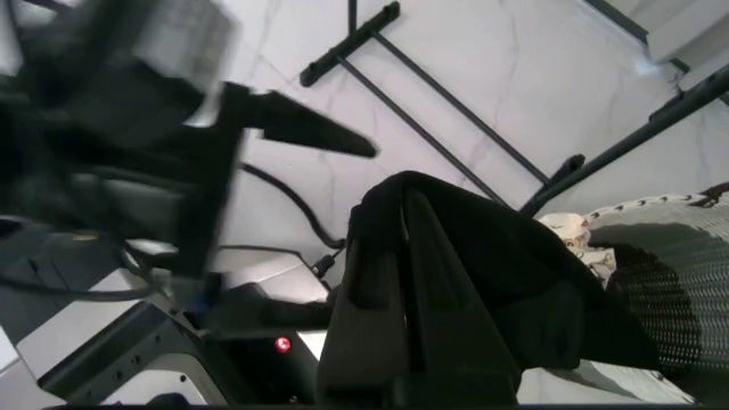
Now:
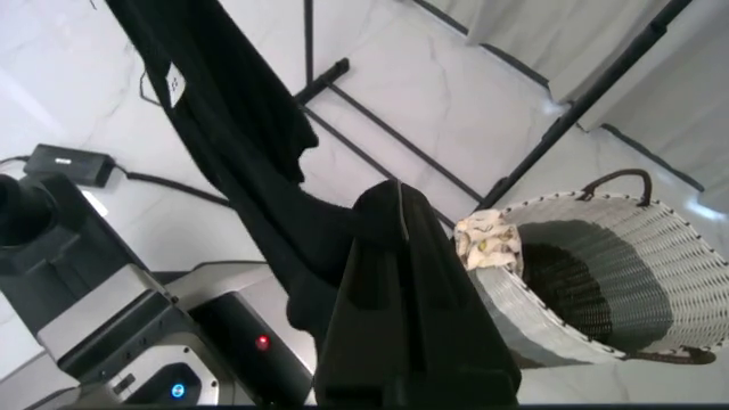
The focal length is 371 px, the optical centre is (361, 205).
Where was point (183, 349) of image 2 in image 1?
[180, 376]
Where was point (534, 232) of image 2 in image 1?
[616, 233]
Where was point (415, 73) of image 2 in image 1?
[477, 21]
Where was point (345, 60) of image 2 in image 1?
[395, 5]
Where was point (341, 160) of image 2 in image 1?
[383, 125]
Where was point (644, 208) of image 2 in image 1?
out of view
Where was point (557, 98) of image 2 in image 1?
[656, 56]
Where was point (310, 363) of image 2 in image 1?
hidden
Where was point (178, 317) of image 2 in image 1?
[177, 333]
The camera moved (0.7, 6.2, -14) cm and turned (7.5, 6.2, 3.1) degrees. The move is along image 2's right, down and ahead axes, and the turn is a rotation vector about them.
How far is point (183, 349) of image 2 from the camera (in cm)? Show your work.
Same point in image 1: (180, 376)
Lens distortion: small
Corrected for the turn = (180, 376) rotated by (-7.5, -6.2, -3.1) degrees = (123, 465)
Shift in y = 465 - 349 = 116 px
Pixels from centre = 465 - 205 = 260 px
Depth = (focal length × move down - pixels from centre × move ahead) / shift = (371 × 6.2 - 260 × (-14)) / 116 = (2300.2 - (-3640)) / 116 = 5940.2 / 116 = 51.2 cm
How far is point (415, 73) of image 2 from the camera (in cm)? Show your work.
Same point in image 1: (477, 21)
Lens distortion: small
Corrected for the turn = (477, 21) rotated by (-7.5, -6.2, -3.1) degrees = (421, 77)
Shift in x = 421 - 415 = 6 px, too small to triangulate
Estimated depth ≈ 143.8 cm
